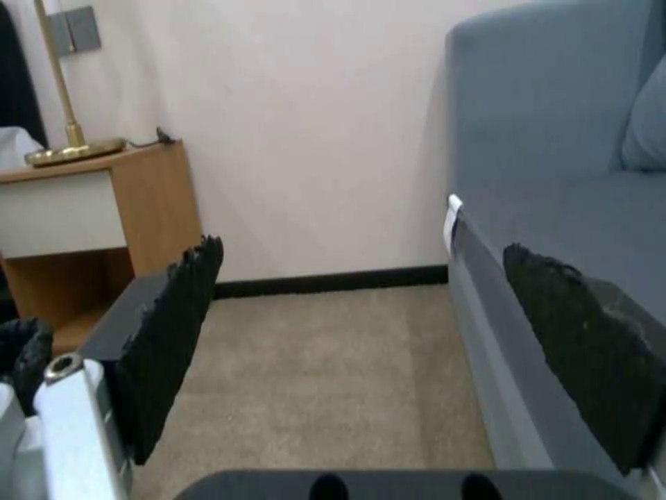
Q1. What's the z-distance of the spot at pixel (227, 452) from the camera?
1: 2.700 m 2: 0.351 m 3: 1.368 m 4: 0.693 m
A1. 4

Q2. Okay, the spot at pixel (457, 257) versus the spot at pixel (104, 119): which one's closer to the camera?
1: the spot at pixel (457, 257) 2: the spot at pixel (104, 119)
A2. 1

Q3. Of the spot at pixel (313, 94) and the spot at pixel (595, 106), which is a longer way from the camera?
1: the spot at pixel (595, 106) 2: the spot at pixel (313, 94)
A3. 2

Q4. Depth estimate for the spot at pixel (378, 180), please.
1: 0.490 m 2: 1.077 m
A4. 2

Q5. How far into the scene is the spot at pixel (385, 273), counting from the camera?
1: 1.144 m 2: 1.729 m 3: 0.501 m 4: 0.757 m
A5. 1

